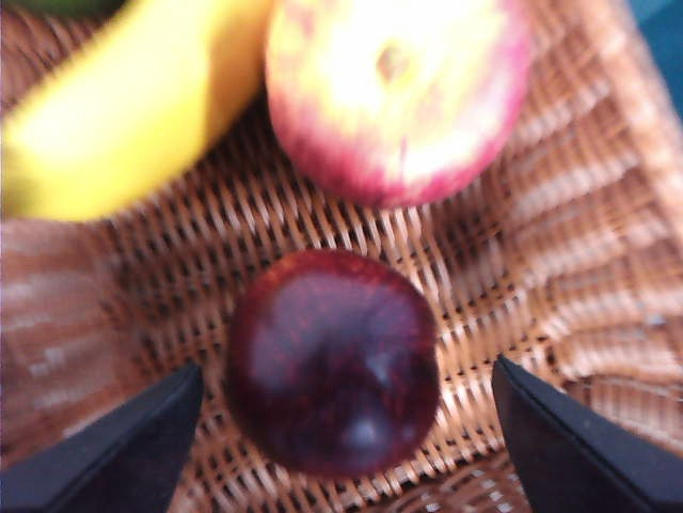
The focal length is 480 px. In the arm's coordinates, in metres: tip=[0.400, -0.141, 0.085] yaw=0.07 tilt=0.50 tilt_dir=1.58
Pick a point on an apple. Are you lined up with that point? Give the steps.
Apple: at (397, 95)
Where the gripper would land: (353, 373)
Error right in the picture ≈ 0.011 m
Error up in the picture ≈ 0.066 m
Picture right, in the arm's axes = (cos(yaw), sin(yaw)) = (cos(0.07), sin(0.07)) = (0.998, 0.070)
Picture up, in the arm's axes = (-sin(yaw), cos(yaw)) = (-0.070, 0.998)
Move = error right × picture right + error up × picture up = 0.011 × (0.998, 0.070) + 0.066 × (-0.070, 0.998) = (0.006, 0.067) m
Target = tip + move = (0.400, -0.141) + (0.006, 0.067) = (0.406, -0.074) m
Length of the move = √(0.006² + 0.067²) = 0.067 m
Lined up (within 0.02 m)? 0.067 ≥ 0.02, so no
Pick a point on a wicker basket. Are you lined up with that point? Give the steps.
Wicker basket: at (549, 266)
Where the gripper would land: (353, 373)
Error right in the picture ≈ 0.067 m
Error up in the picture ≈ 0.031 m
Picture right, in the arm's axes = (cos(yaw), sin(yaw)) = (cos(0.07), sin(0.07)) = (0.998, 0.070)
Picture up, in the arm's axes = (-sin(yaw), cos(yaw)) = (-0.070, 0.998)
Move = error right × picture right + error up × picture up = 0.067 × (0.998, 0.070) + 0.031 × (-0.070, 0.998) = (0.065, 0.036) m
Target = tip + move = (0.400, -0.141) + (0.065, 0.036) = (0.465, -0.105) m
Length of the move = √(0.065² + 0.036²) = 0.074 m
Lined up (within 0.02 m)? 0.074 ≥ 0.02, so no
